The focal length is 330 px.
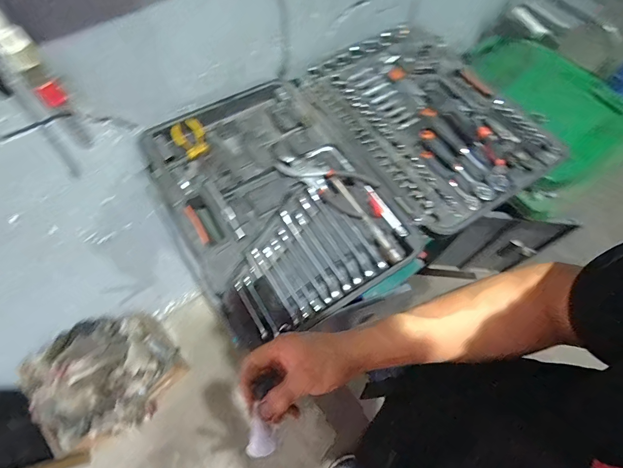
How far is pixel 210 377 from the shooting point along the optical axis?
1.470m

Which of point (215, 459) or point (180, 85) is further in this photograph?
point (215, 459)

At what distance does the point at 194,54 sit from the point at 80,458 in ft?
4.611

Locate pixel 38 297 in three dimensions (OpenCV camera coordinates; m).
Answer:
(-0.849, 0.197, 1.039)

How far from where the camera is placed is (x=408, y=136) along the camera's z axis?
691 millimetres

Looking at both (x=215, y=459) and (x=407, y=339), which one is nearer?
(x=407, y=339)

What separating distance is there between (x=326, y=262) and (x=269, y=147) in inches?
10.86

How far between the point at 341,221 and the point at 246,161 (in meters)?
0.228

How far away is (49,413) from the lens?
109.4cm

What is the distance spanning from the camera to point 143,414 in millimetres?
1134

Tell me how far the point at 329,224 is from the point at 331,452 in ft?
3.502

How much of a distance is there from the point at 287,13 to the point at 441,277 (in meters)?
1.186

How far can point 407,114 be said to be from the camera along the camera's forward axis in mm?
715

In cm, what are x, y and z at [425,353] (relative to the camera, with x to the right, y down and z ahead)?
(12.3, 12.8, 36.3)

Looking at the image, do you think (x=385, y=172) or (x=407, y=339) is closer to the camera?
(x=407, y=339)

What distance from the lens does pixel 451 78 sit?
0.786 meters

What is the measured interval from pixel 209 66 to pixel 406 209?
50.3 centimetres

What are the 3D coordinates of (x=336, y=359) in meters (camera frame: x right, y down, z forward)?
(0.025, 0.128, 0.343)

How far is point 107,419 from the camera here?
1098 mm

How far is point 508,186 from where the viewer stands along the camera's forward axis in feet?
2.111

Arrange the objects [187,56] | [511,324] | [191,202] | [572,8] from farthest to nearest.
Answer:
[572,8] → [187,56] → [191,202] → [511,324]

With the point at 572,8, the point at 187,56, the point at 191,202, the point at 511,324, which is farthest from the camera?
the point at 572,8

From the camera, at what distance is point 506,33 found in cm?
126.9
